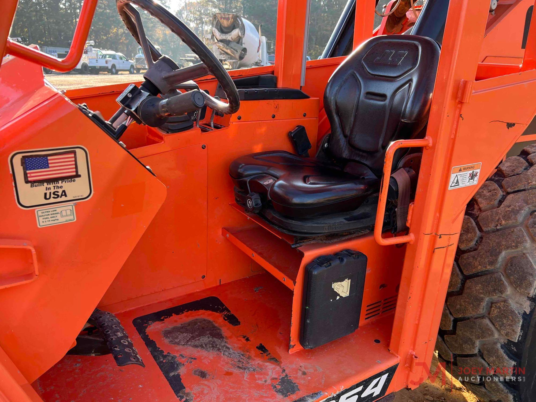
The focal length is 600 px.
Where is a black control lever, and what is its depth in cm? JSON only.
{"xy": [168, 107], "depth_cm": 162.0}
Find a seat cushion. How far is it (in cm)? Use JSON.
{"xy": [302, 182], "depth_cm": 192.9}
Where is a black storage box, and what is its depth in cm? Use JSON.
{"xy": [331, 297], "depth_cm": 189.5}
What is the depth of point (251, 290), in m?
2.31
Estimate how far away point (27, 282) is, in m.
1.47
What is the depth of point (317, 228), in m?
1.89
